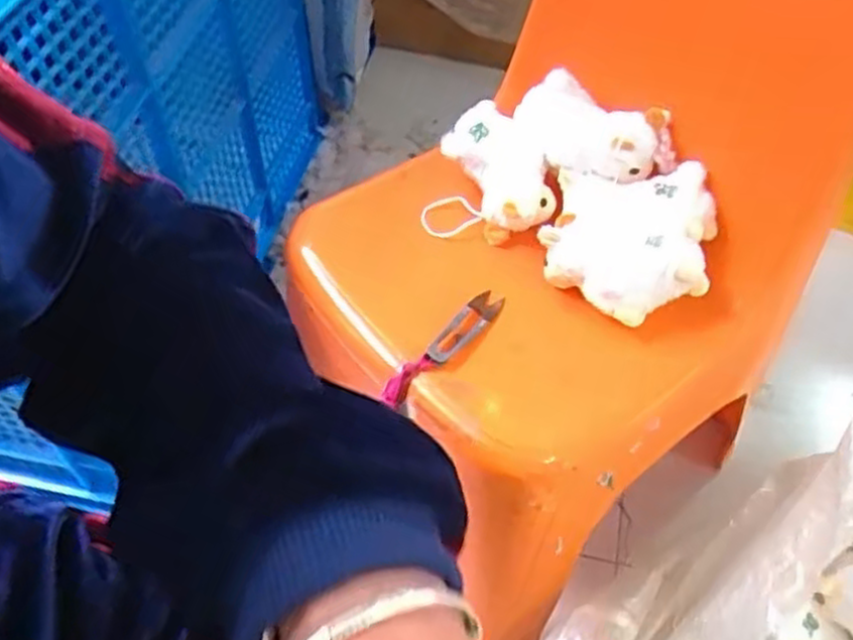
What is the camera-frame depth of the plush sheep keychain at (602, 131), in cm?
66.4
